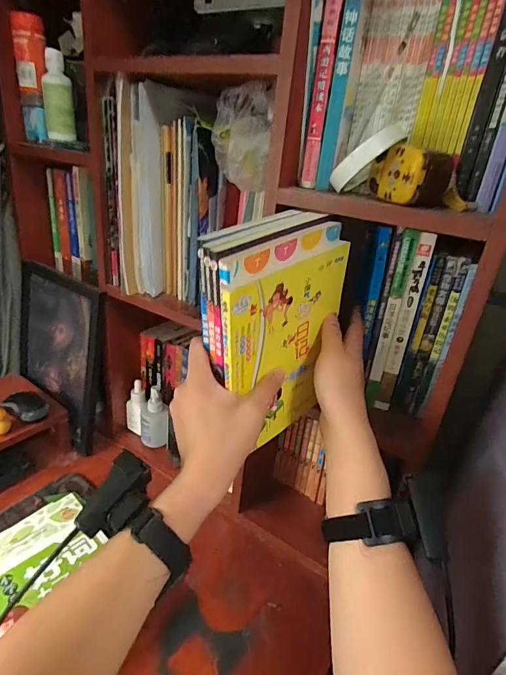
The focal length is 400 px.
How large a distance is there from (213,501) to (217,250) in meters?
0.22

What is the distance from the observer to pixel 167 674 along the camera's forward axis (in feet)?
1.57

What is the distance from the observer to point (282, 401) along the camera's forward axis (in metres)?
0.47

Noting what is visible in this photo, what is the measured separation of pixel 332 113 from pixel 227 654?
2.141ft

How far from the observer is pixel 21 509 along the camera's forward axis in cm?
65.3

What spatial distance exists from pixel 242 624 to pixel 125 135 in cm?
68.1

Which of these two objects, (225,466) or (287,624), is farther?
(287,624)

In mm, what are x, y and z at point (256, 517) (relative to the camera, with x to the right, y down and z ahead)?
(6, 303, 678)

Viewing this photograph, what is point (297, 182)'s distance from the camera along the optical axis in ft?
1.57

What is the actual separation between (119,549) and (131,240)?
440mm

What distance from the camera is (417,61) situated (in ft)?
1.37

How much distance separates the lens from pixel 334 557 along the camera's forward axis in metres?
0.37

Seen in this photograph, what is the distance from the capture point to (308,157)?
1.505 ft

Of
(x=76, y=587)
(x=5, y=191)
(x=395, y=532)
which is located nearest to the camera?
(x=76, y=587)

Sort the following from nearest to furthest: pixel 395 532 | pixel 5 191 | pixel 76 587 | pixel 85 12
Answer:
pixel 76 587 → pixel 395 532 → pixel 85 12 → pixel 5 191

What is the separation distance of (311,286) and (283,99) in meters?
0.20

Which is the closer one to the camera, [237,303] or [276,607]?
[237,303]

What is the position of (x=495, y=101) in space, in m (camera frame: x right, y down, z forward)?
(0.235, -0.229, 0.389)

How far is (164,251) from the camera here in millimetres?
641

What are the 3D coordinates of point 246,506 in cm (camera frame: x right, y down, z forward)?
(-1.1, 29.2, 69.3)

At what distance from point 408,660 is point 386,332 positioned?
1.027 feet

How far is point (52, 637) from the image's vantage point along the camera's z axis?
0.29 meters

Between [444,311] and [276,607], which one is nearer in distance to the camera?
[444,311]
